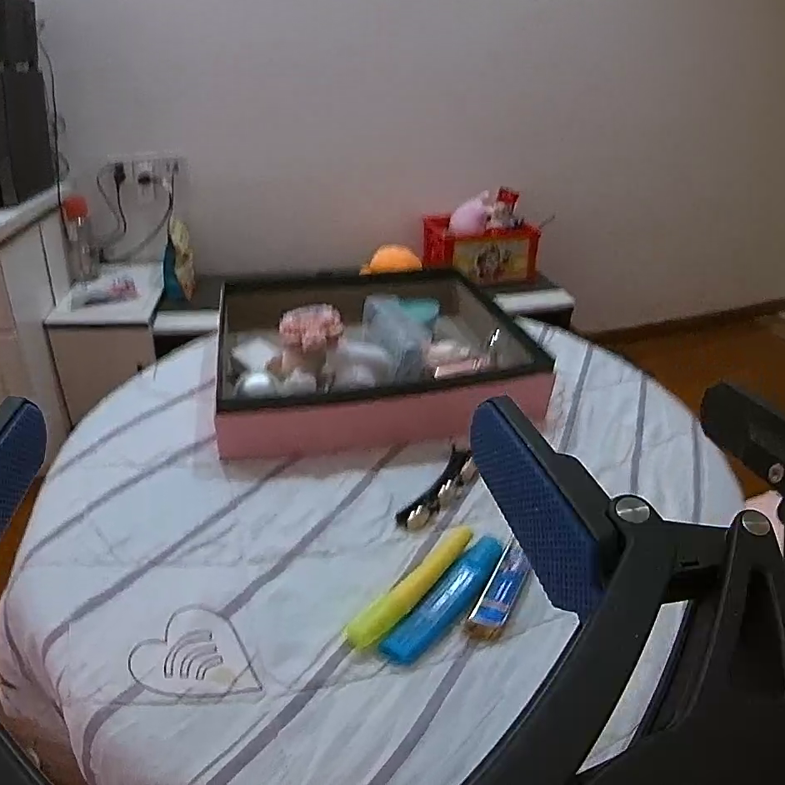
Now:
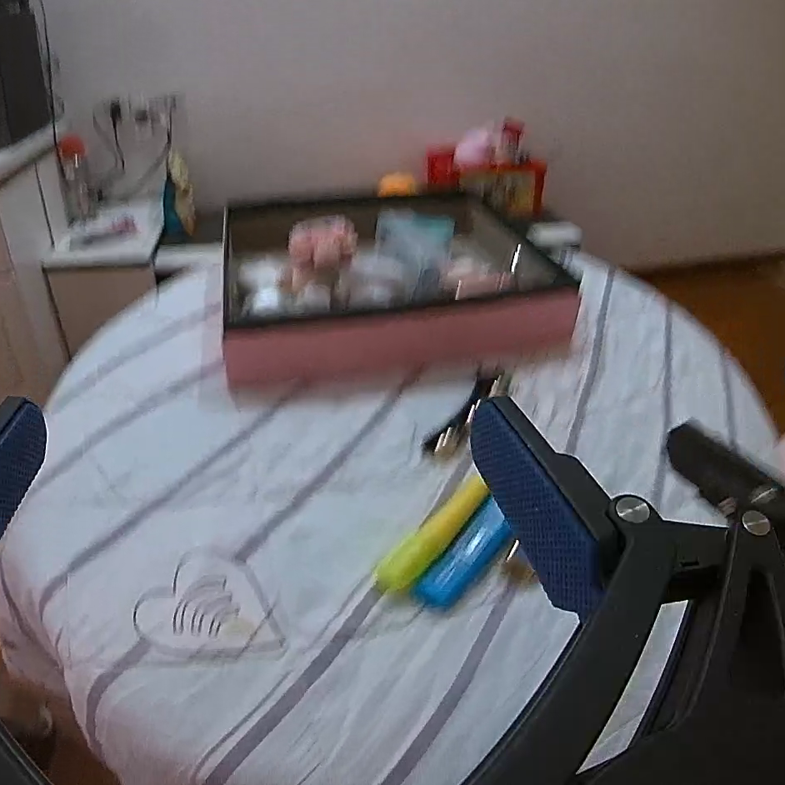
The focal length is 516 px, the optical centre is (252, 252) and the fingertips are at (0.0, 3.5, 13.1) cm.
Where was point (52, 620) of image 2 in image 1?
[53, 663]
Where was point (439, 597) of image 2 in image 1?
[402, 654]
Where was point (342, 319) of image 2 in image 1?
[328, 400]
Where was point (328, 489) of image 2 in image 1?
[308, 556]
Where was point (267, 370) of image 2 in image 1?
[257, 447]
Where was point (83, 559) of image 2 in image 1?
[83, 611]
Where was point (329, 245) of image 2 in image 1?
[317, 330]
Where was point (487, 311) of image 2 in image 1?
[464, 389]
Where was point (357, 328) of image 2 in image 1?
[342, 408]
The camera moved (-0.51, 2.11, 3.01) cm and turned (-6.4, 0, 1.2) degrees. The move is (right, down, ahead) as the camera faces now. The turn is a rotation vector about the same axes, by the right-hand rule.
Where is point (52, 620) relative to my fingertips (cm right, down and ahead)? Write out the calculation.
In image 1: (53, 663)
Lens distortion: too large to triangulate
Depth by eye ≈ 19.0 cm
Right of the camera ≈ -9.8 cm
Down from the camera ≈ 18.0 cm
Offset = (right, down, depth) - fingertips = (-9.8, 18.0, 19.0) - (0.0, 3.5, 13.1) = (-9.8, 14.5, 5.9) cm
Would closing now pinch that exact spot? no
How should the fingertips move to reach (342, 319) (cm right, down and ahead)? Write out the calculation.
In image 1: (328, 400)
Lens distortion: too large to triangulate
Depth by eye ≈ 33.8 cm
Right of the camera ≈ 6.0 cm
Down from the camera ≈ 4.5 cm
Offset = (right, down, depth) - fingertips = (6.0, 4.5, 33.8) - (0.0, 3.5, 13.1) = (6.0, 1.0, 20.7) cm
Would closing now pinch that exact spot? no
